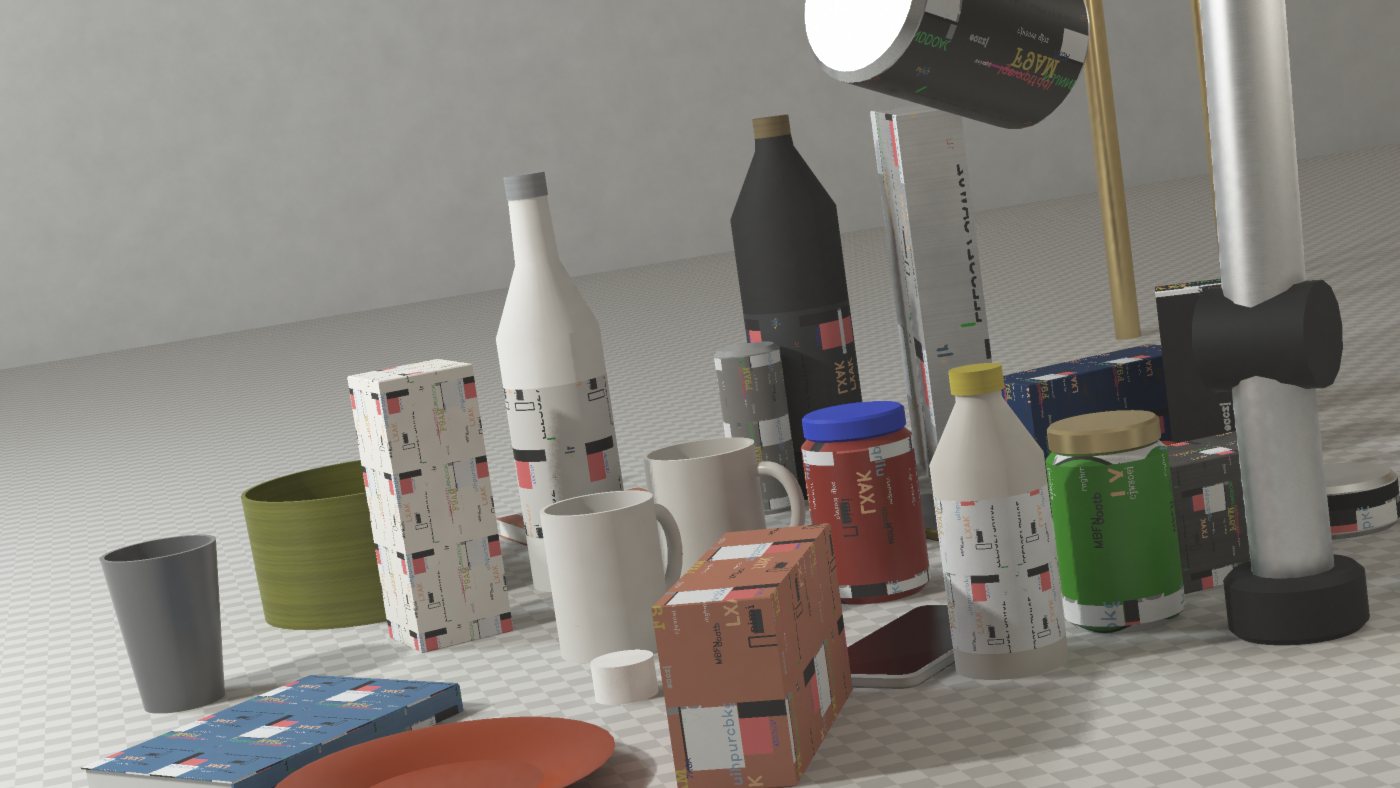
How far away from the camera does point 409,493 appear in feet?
5.188

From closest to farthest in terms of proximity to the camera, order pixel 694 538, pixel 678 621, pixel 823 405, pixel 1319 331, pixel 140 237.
1. pixel 678 621
2. pixel 1319 331
3. pixel 694 538
4. pixel 823 405
5. pixel 140 237

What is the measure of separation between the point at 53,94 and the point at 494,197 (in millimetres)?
814

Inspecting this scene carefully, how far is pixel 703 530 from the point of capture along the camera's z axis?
1.644m

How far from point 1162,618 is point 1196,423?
330 millimetres

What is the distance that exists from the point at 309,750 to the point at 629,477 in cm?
87.0

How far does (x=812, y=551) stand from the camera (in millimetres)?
1282

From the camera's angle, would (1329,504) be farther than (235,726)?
Yes

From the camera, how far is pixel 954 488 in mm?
1322

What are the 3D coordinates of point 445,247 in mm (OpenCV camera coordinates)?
(-475, -274, 4440)

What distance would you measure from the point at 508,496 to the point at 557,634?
0.580m

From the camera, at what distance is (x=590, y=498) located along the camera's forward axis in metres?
1.553

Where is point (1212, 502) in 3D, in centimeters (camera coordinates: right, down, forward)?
(31.5, 6.7, 146.2)

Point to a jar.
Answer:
(1114, 522)

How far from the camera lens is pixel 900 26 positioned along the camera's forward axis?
3.227 feet

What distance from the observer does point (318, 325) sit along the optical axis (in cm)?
423.4

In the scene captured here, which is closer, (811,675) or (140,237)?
(811,675)

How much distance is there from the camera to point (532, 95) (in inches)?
175.35

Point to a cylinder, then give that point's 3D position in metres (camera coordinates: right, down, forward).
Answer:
[624,677], at (-0.044, 0.166, 1.389)
